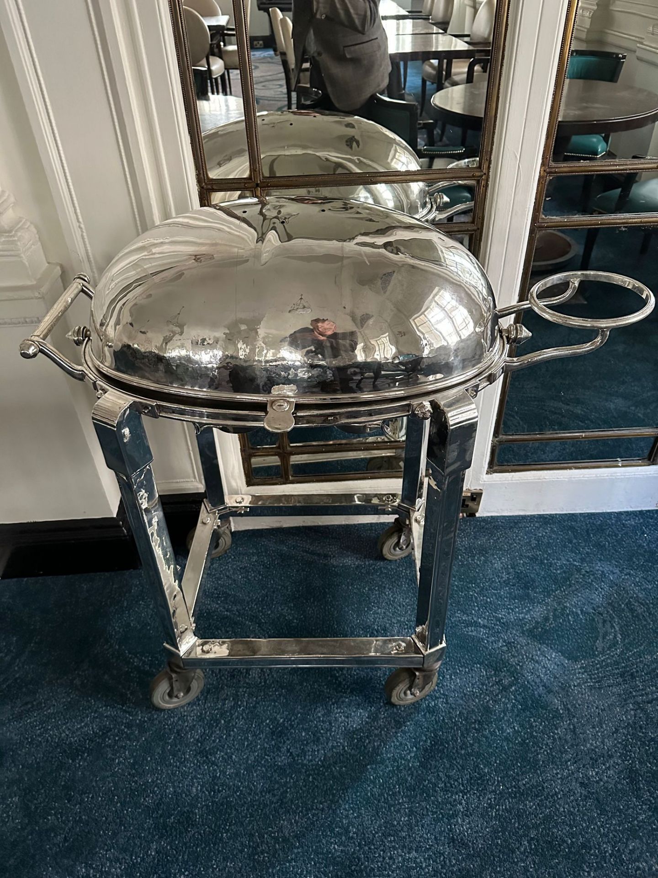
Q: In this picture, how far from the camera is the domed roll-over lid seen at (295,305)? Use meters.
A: Approx. 1.400 meters.
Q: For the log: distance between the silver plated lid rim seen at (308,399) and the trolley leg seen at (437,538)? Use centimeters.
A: Approx. 51.6 centimeters.
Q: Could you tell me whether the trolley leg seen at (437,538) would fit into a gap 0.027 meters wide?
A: Nope.
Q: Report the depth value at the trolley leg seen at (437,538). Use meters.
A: Approx. 1.733 meters.
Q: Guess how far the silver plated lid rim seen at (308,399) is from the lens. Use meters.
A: Approx. 1.417 meters.
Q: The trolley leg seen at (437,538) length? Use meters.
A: Approx. 0.692 meters.
